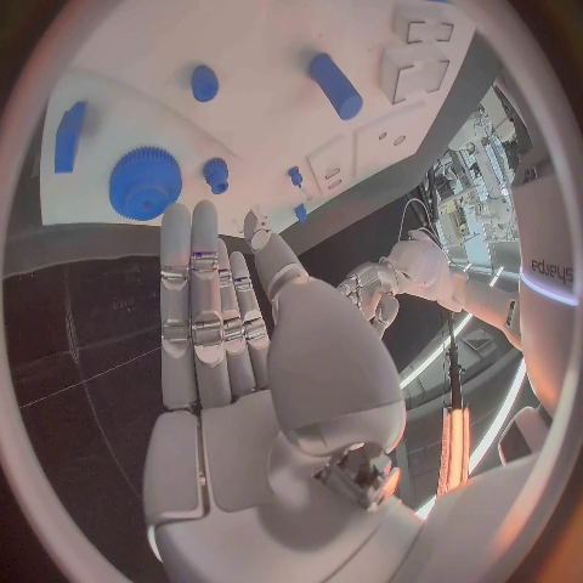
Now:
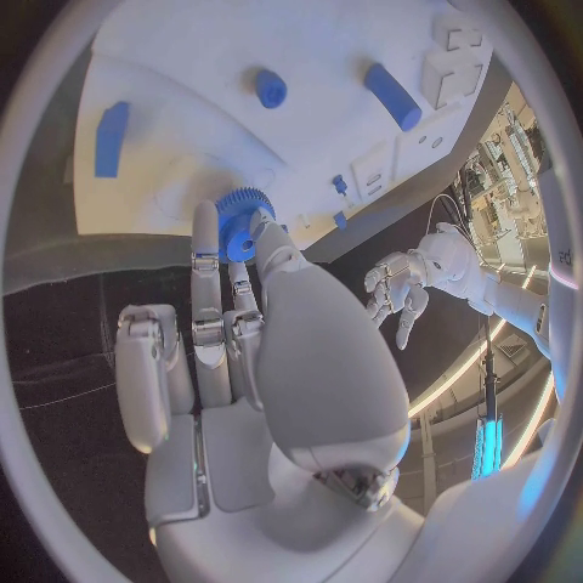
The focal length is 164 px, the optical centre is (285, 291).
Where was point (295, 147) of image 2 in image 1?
[242, 139]
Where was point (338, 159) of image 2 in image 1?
[291, 151]
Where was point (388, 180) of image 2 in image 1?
[348, 175]
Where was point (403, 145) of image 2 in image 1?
[361, 140]
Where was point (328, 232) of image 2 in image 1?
[290, 225]
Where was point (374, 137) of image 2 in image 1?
[329, 131]
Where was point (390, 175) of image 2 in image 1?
[350, 170]
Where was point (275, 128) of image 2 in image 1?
[219, 120]
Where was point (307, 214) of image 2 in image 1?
[264, 205]
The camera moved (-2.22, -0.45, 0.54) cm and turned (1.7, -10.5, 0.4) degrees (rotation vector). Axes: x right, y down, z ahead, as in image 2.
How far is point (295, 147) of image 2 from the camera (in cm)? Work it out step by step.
Same point in image 1: (242, 139)
Lens distortion: too large to triangulate
Depth by eye ~ 10.8 cm
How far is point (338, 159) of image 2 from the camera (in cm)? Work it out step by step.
Same point in image 1: (291, 151)
Lens distortion: too large to triangulate
Depth by eye ~ 14.9 cm
